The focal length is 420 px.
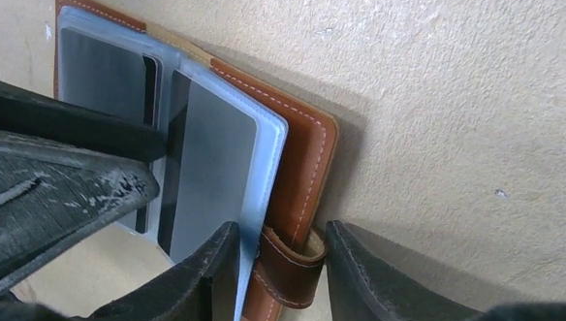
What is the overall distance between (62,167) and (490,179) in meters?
0.126

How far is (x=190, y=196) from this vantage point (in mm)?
170

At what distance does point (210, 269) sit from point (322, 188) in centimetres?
5.2

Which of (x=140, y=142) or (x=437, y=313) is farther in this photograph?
(x=140, y=142)

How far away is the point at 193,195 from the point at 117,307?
9.6cm

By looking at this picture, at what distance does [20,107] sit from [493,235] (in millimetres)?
171

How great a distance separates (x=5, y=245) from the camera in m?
0.129

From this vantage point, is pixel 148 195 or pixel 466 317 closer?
pixel 466 317

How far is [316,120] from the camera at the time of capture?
13.0cm

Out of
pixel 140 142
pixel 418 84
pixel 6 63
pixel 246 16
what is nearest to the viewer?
pixel 418 84

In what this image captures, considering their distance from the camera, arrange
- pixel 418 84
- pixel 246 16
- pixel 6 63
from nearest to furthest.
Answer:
pixel 418 84 → pixel 246 16 → pixel 6 63

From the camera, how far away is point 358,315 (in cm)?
8.1

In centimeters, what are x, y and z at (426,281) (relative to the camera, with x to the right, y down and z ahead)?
(4.7, 4.0, 13.6)

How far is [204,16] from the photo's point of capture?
16.1 centimetres

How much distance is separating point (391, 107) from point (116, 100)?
0.117 m

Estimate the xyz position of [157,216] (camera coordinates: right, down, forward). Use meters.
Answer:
(-0.057, 0.026, 0.191)

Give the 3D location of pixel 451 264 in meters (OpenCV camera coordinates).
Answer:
(0.053, 0.033, 0.130)

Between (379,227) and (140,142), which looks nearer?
(379,227)

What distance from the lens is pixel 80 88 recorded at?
193 millimetres

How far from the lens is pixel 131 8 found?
0.599 ft

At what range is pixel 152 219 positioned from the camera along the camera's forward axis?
7.64 inches

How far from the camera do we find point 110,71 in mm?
180

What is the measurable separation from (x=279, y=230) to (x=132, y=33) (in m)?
0.100
